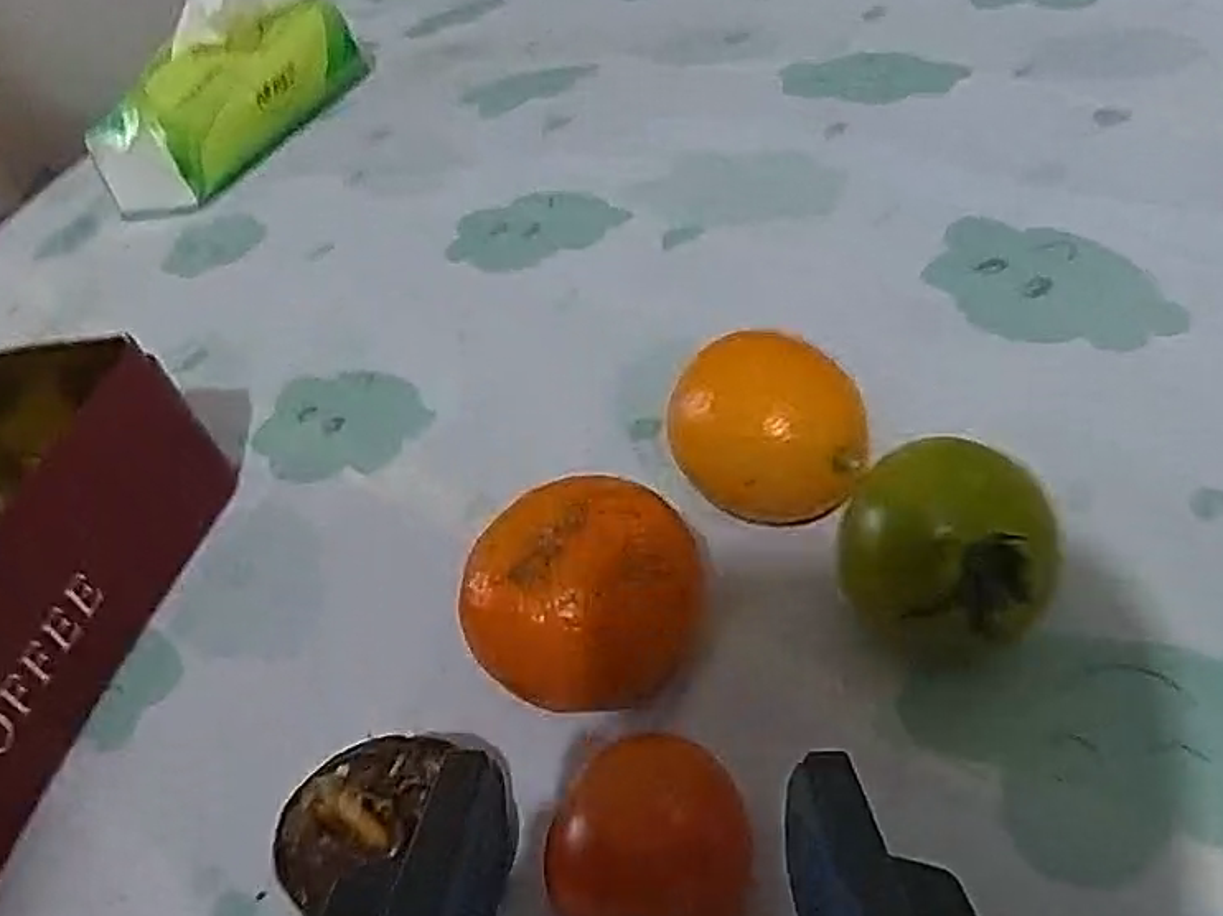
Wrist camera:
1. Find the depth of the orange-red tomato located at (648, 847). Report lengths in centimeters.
about 12.9 centimeters
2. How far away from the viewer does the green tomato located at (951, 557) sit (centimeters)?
about 14.4 centimeters
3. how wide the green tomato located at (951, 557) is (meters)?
about 0.034 meters
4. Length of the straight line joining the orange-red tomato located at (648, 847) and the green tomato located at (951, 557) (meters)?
about 0.060 meters
